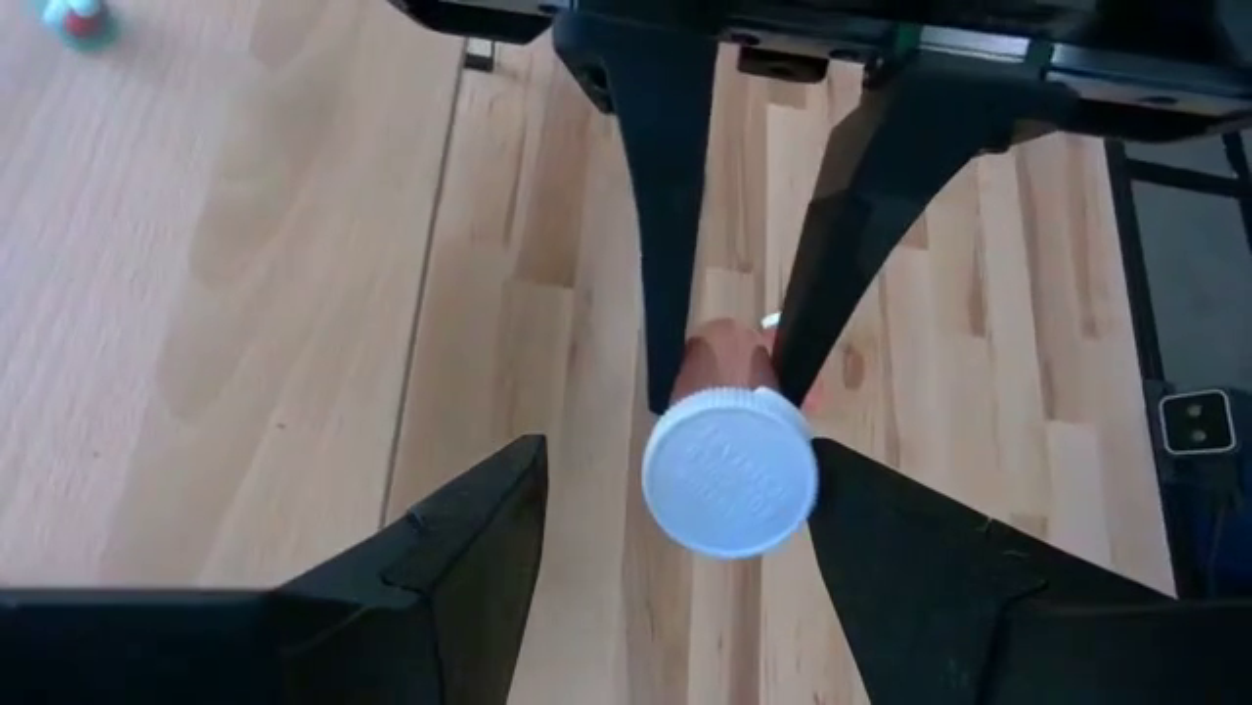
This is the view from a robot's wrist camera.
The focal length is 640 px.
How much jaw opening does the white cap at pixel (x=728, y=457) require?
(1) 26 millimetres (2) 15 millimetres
(1)
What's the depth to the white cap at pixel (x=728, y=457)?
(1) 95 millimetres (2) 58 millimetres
(1)
